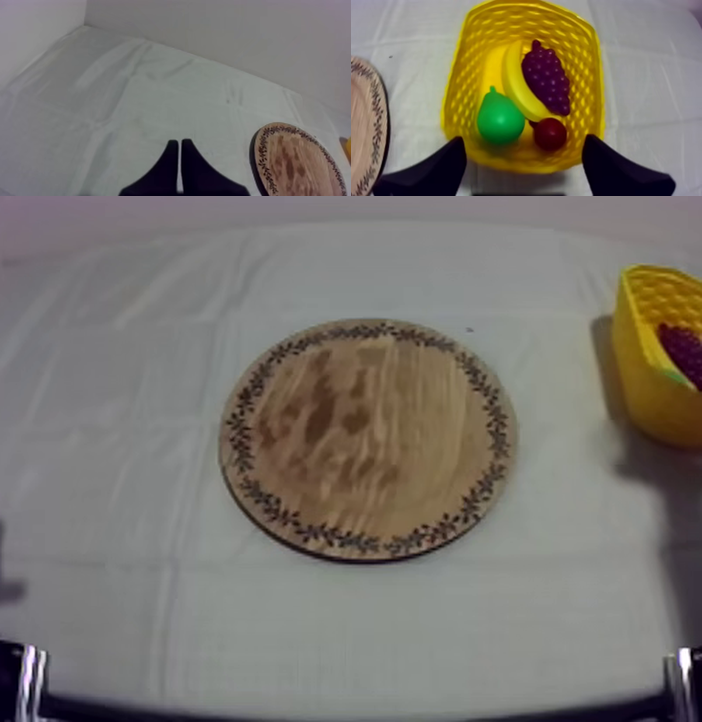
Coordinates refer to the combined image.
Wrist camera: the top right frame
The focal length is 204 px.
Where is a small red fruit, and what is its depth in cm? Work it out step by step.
Position in the image: (550, 133)
Endpoints: (546, 118), (552, 151)
Span in pixels = √((552 − 546)² + (151 − 118)²) = 34 px
Physical span ≈ 4.4 cm
Depth = focal length × physical span ÷ span in pixels = 204 × 4.4 ÷ 34 = 26.4 cm
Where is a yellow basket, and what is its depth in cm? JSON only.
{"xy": [463, 78], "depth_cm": 24.4}
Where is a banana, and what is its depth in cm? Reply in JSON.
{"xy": [515, 86], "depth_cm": 29.4}
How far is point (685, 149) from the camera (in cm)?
34.1
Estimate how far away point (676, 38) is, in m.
0.442
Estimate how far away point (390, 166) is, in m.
0.249
